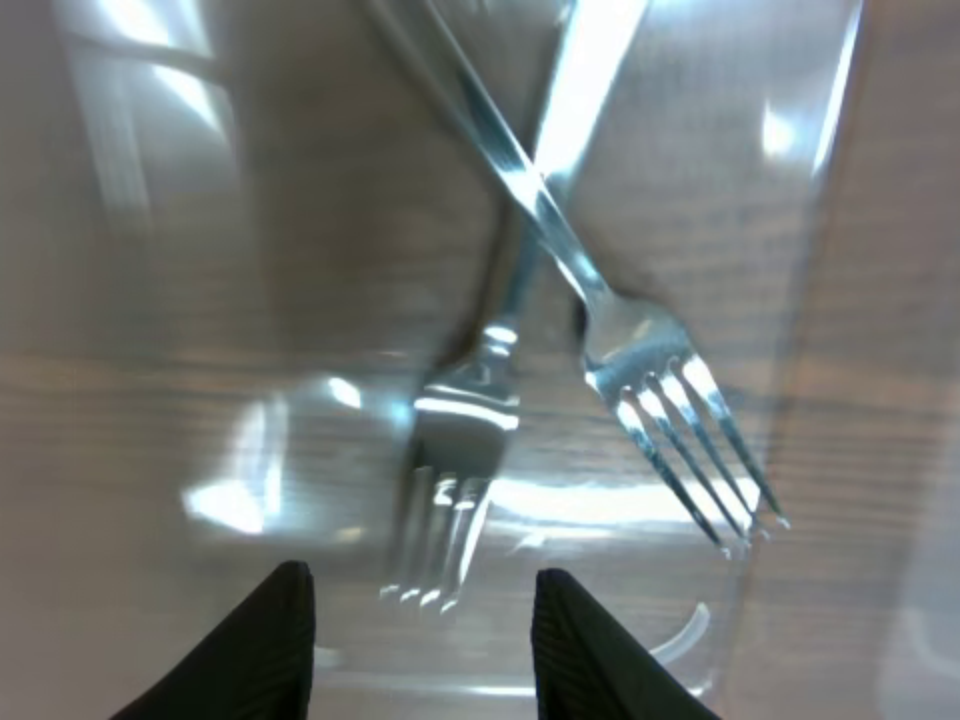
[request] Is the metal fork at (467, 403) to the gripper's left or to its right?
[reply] right
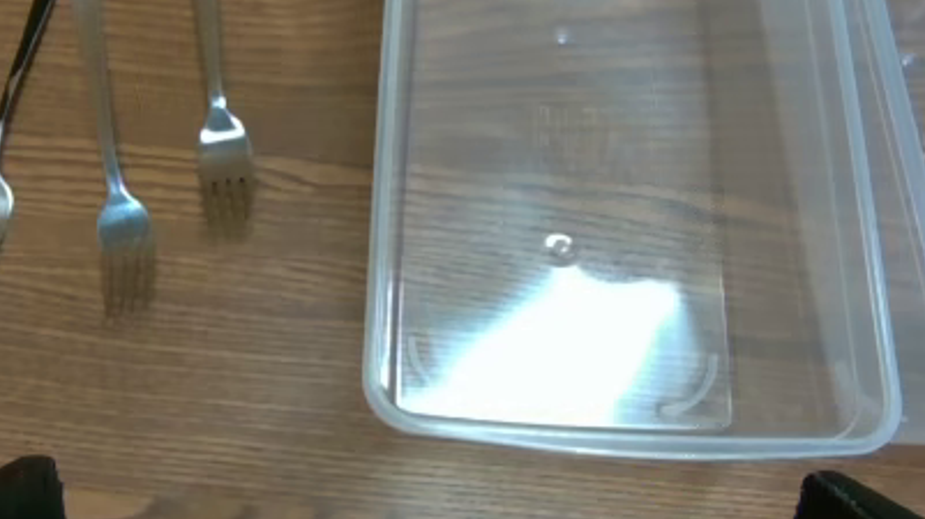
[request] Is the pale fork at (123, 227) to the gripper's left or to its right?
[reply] left
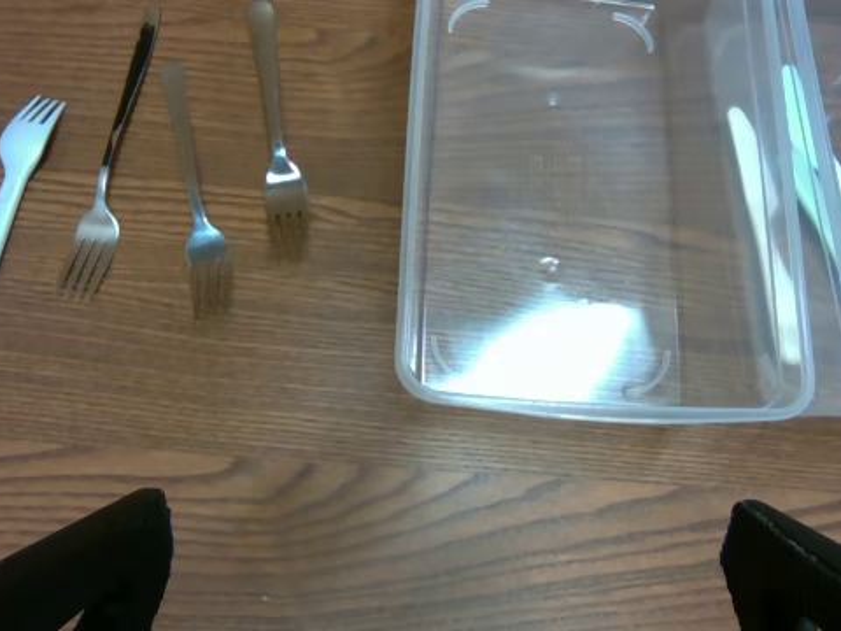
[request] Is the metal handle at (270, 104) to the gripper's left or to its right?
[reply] left
